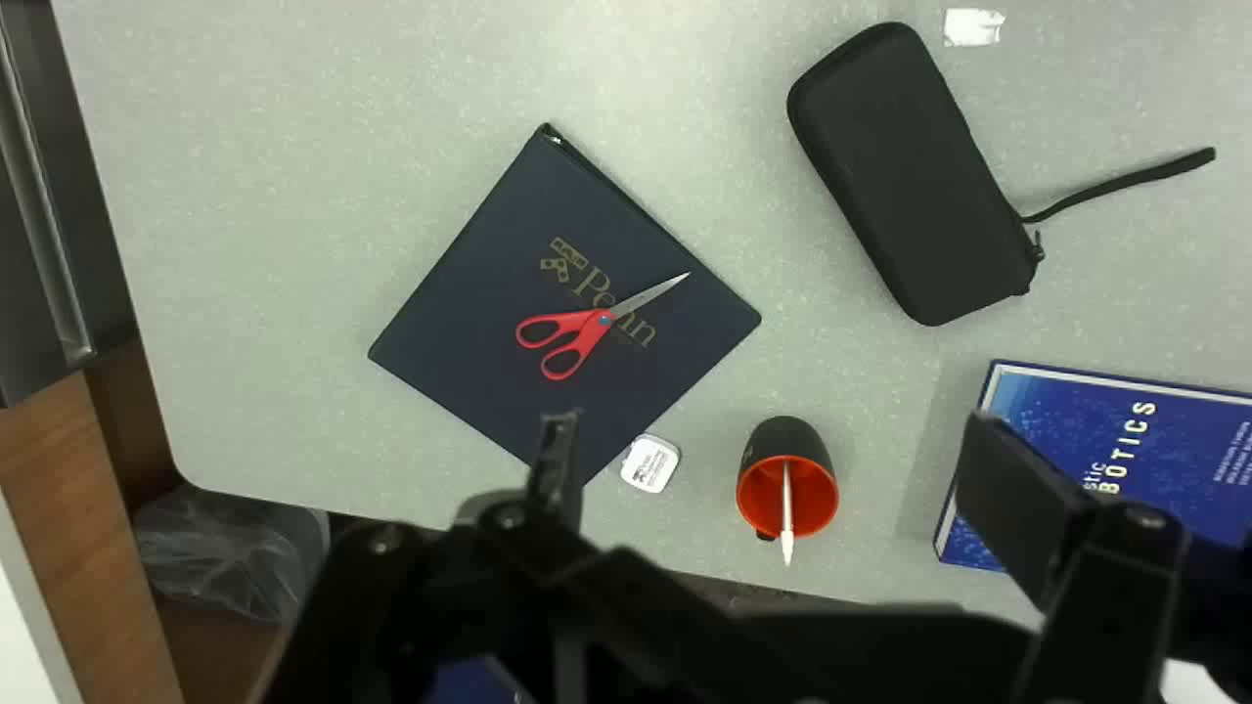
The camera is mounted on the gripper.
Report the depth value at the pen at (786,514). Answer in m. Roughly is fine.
Depth: 0.65 metres.
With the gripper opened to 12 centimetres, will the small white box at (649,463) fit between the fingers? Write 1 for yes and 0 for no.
1
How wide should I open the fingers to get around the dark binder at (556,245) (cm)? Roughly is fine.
Just about 26 centimetres.
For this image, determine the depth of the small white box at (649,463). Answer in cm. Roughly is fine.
Its depth is about 74 centimetres.
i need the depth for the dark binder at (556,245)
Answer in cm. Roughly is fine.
I'd estimate 64 centimetres.
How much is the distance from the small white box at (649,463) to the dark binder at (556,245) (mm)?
Close to 246 millimetres.
